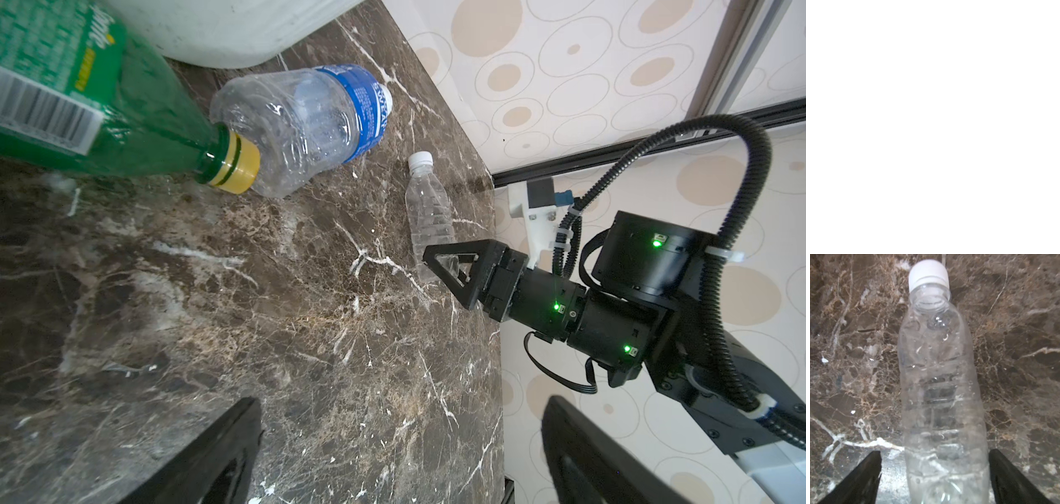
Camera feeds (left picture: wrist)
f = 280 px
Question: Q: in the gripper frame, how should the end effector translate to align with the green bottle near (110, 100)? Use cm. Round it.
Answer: left: 10 centimeters and up: 9 centimeters

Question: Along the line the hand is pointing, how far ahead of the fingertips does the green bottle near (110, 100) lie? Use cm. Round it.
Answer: 5 centimeters

